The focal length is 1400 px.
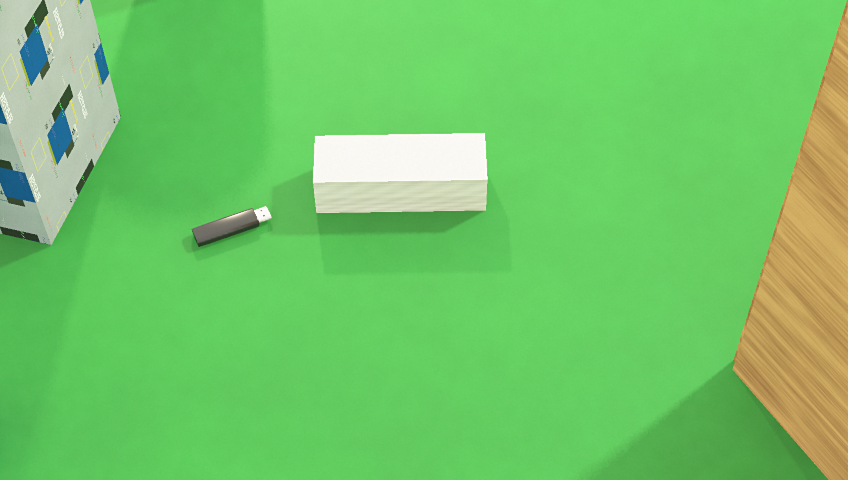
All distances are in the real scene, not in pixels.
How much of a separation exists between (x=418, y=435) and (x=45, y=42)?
25.3 cm

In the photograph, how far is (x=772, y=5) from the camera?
31.92 inches

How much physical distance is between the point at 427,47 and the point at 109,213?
203 mm

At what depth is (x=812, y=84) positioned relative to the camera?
77.2 centimetres

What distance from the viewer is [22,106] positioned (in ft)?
2.116

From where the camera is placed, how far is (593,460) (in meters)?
0.632

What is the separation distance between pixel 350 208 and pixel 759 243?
20.8 centimetres

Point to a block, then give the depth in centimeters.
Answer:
(400, 173), 70.3 centimeters

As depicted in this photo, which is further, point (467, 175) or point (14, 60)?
point (467, 175)

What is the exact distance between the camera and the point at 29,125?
0.656 meters

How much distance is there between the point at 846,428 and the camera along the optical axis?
23.36 inches

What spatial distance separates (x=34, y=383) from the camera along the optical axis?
2.160 feet

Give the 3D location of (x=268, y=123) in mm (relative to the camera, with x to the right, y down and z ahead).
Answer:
(-84, -63, 757)

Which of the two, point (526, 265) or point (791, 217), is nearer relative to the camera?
point (791, 217)

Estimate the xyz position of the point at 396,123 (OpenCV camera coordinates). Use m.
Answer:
(-0.015, -0.063, 0.757)

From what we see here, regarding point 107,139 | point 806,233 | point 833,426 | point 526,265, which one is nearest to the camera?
point 806,233

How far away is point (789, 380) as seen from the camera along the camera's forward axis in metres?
0.618

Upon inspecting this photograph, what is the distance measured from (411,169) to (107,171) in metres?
0.164
